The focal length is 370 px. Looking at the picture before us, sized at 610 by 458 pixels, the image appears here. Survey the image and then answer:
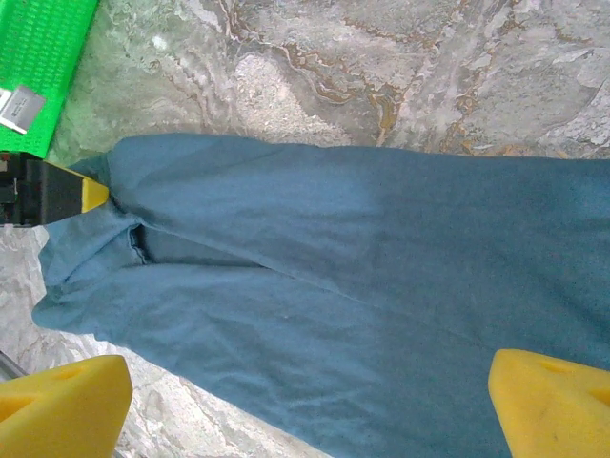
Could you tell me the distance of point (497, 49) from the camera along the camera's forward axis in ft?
0.683

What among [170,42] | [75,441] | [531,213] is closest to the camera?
[75,441]

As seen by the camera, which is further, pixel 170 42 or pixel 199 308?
pixel 170 42

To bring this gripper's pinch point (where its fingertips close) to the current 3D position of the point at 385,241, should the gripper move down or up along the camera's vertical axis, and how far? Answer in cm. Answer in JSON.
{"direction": "up", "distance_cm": 2.7}

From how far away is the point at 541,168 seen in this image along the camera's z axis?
19.2cm

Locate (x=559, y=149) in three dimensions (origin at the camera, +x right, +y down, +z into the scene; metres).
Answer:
(0.129, -0.041, 0.188)

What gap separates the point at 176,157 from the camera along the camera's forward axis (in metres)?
0.350

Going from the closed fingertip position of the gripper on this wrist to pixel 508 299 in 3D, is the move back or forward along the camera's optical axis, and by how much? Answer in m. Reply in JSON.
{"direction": "forward", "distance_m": 0.104}

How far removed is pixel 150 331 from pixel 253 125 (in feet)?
0.759

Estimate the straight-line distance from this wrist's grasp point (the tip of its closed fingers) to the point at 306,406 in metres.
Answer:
0.194

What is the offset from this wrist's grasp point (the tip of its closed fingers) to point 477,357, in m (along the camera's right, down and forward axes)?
(0.093, 0.035, 0.111)

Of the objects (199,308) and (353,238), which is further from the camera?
(199,308)

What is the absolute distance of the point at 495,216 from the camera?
0.668 feet

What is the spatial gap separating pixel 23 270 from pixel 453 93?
0.662 meters

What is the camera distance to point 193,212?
337 mm

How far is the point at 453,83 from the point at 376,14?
0.078m

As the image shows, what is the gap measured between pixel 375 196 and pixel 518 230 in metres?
0.086

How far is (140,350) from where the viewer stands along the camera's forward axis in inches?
15.12

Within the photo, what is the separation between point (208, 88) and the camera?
0.350 meters

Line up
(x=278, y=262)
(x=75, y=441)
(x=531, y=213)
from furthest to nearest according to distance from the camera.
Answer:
(x=278, y=262)
(x=531, y=213)
(x=75, y=441)

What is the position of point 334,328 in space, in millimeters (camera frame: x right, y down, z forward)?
(19, 68, 256)

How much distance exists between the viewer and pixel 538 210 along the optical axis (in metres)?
0.192

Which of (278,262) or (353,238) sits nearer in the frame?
(353,238)

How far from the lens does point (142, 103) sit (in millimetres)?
413

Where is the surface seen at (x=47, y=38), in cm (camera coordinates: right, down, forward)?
(-33.7, -24.8, 47.9)

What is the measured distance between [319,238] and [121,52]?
370 millimetres

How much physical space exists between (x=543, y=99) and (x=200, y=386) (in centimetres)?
33.2
